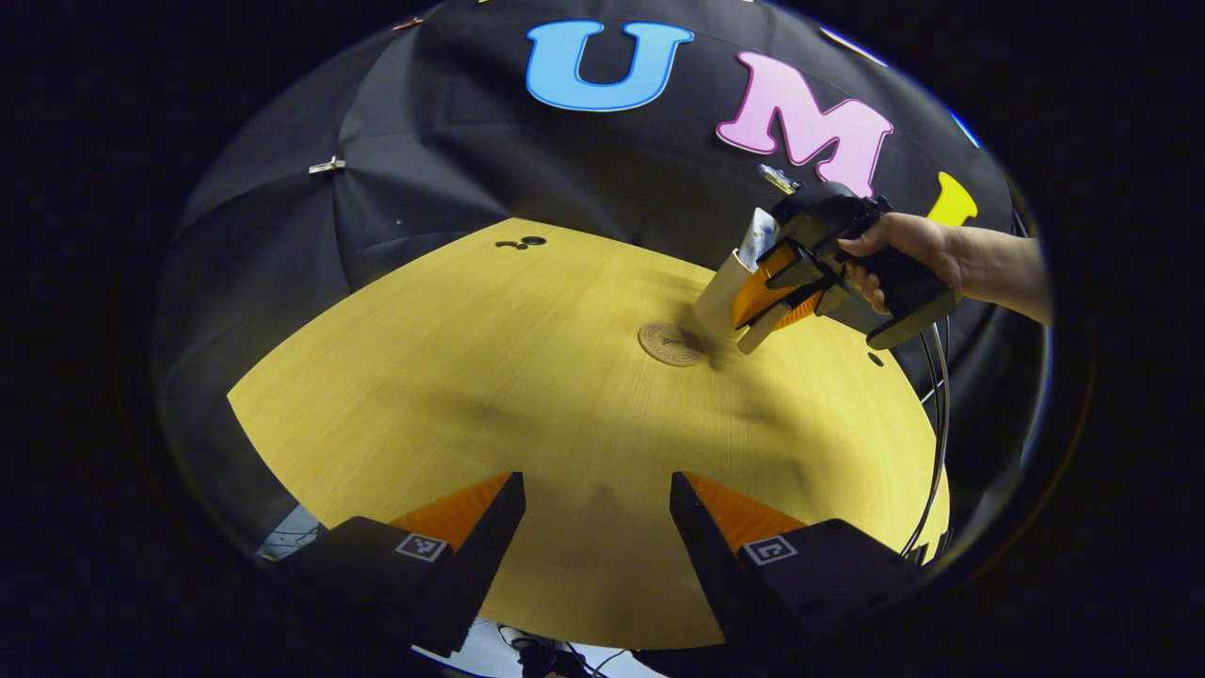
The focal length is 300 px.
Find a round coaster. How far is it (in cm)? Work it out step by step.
Position in the image: (671, 345)
Edge pixels: (640, 329), (700, 359)
Apparent span = √((700 - 640)² + (359 - 329)²) = 67 px
Physical span ≈ 9.0 cm
Distance = focal length · physical span / apparent span = 300 · 9.0 / 67 = 40.3 cm
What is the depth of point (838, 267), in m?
0.21
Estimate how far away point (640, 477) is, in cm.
22.6
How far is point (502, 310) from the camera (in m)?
0.38
